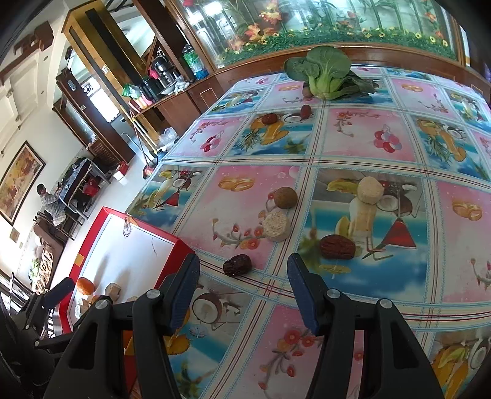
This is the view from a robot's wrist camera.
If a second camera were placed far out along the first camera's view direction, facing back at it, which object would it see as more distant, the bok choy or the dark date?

the dark date

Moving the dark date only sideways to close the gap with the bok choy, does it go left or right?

right

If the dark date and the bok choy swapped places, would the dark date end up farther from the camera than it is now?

yes

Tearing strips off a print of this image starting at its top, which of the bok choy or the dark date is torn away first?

the bok choy

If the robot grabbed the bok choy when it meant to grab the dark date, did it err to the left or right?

right

